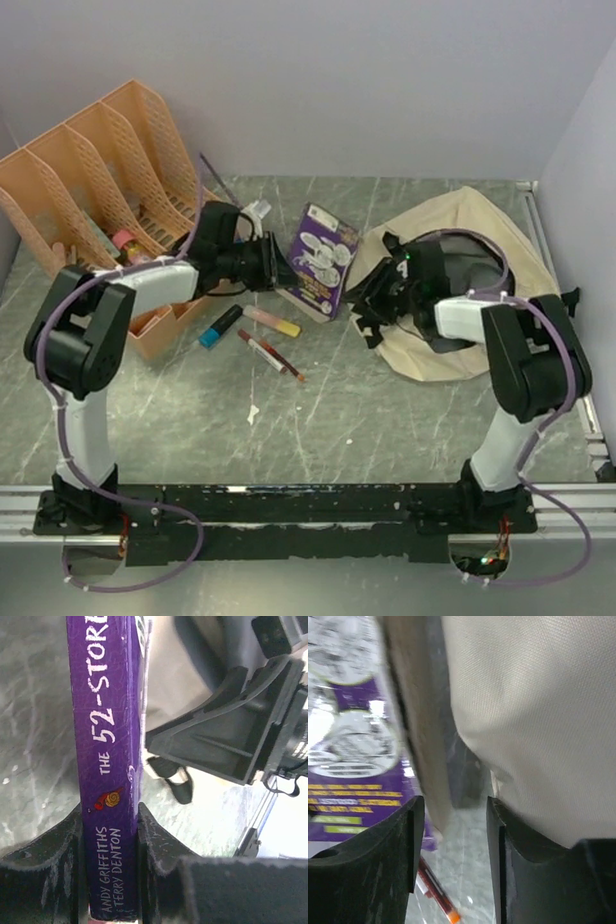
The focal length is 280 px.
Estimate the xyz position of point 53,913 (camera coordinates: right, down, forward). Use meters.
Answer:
(-0.023, 0.033, 0.061)

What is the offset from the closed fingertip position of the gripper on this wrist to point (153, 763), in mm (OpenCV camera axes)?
(20, -24, 130)

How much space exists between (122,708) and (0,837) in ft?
0.470

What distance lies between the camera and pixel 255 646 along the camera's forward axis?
330 millimetres

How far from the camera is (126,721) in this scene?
0.090 meters

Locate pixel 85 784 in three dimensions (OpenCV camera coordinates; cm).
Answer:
(-2.4, 0.5, 9.5)

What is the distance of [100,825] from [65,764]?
0.127 m

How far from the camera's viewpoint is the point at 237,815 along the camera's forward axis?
0.538 m

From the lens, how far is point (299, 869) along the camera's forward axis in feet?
0.115

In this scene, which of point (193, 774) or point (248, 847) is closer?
point (193, 774)

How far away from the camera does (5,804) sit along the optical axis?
177mm

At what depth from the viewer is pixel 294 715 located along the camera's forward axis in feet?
0.720

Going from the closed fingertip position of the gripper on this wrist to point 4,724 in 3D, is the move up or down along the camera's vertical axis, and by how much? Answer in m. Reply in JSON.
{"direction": "up", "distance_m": 0.048}

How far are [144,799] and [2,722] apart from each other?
0.168 m

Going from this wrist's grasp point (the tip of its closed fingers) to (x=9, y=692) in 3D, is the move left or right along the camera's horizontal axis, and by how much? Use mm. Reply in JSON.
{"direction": "left", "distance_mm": 75}

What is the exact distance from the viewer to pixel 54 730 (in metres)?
0.203

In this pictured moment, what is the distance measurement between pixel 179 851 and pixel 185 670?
0.861 feet

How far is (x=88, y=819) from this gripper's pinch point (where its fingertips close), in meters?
0.049

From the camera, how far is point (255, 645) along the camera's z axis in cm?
32.8

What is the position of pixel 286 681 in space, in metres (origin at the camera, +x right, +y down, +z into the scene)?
(0.095, -0.064, 0.208)

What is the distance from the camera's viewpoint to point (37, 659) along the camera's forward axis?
18.7 centimetres

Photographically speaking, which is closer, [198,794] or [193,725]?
[193,725]

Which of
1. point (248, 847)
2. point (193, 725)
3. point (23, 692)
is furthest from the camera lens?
point (248, 847)

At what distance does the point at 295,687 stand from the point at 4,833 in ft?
0.769

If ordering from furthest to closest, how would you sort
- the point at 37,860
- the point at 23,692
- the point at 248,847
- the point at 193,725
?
the point at 248,847, the point at 193,725, the point at 23,692, the point at 37,860

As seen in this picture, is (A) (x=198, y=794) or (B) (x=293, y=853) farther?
(B) (x=293, y=853)
